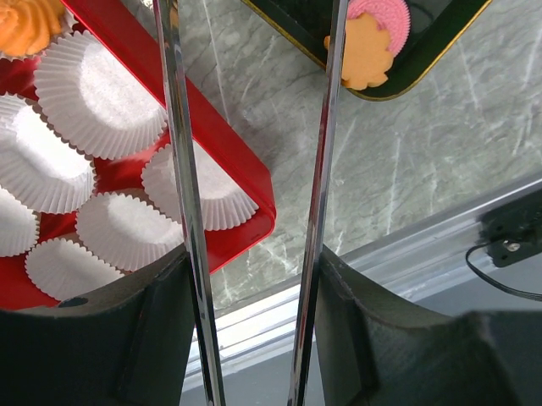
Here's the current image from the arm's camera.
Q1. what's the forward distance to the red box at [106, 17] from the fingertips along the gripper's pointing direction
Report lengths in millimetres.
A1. 92

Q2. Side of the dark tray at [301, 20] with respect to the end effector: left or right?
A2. right

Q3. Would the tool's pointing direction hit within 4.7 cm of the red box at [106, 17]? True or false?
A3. False.

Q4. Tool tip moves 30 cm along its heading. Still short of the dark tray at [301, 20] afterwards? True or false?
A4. False.

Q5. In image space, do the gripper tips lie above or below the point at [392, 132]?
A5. Below.

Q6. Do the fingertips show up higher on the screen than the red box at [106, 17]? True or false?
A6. False.

